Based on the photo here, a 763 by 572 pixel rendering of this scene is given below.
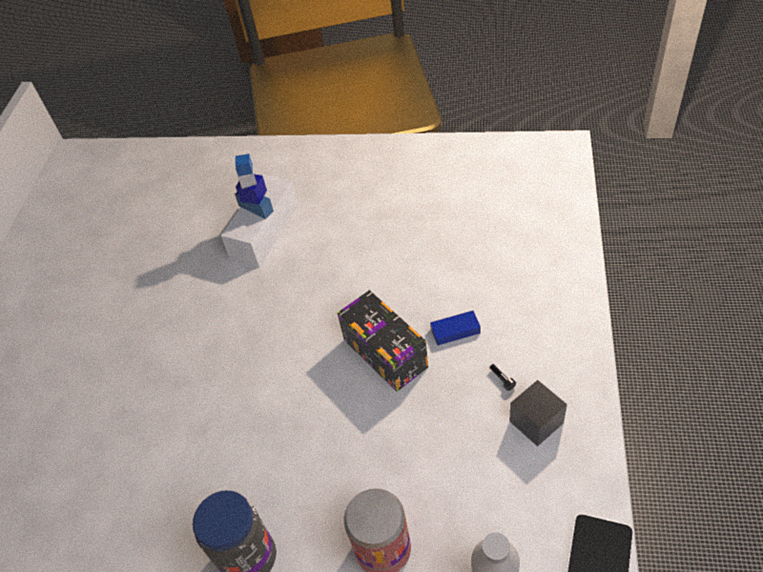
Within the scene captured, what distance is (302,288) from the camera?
128.0 centimetres

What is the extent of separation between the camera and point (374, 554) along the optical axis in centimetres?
89.8

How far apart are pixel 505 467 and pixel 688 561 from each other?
74.6 cm

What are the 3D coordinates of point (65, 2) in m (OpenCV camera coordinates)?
(-1.359, -1.219, 3.245)

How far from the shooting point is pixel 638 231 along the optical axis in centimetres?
211.0

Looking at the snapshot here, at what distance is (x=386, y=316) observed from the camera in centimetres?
113.2

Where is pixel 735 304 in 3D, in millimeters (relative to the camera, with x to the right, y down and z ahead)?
(903, 47, 1923)

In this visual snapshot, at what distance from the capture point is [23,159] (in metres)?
1.49

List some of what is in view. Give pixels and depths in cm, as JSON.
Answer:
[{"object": "block", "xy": [253, 191], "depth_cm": 126.0}, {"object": "cube", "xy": [243, 164], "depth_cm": 122.4}]

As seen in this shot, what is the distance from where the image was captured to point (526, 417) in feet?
3.37

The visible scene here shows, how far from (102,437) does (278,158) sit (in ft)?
2.09

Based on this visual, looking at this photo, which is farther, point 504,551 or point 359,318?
point 359,318

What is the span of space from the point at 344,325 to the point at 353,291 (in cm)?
12.4

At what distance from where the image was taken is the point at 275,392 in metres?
1.16

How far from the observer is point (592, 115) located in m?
2.43

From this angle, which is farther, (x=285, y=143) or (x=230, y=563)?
(x=285, y=143)

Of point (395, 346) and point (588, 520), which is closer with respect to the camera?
point (588, 520)

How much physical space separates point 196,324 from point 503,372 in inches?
20.00
